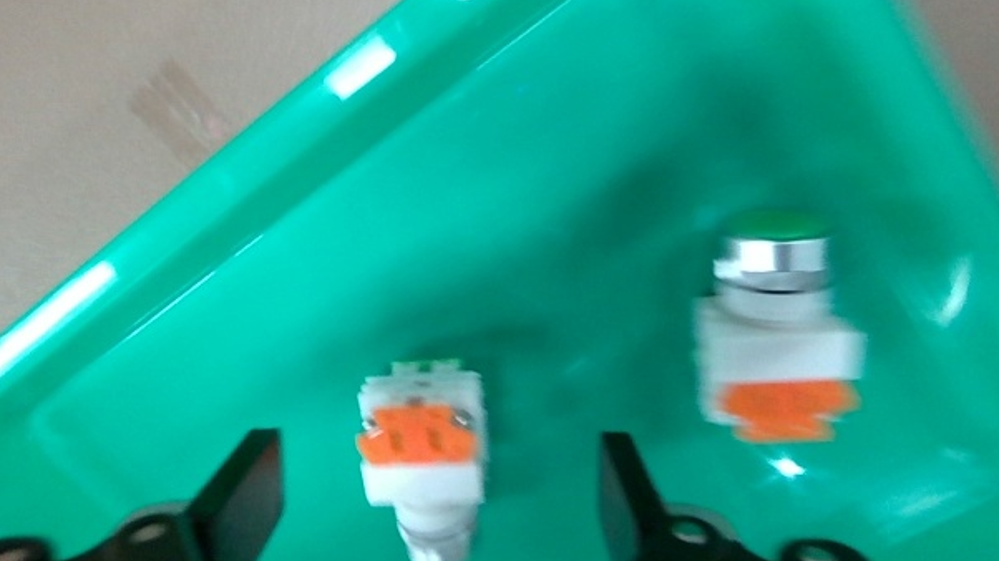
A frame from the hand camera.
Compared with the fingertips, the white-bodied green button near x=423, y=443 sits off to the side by 0.6 centimetres left.
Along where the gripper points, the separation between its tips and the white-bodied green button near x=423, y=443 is 2.3 centimetres.
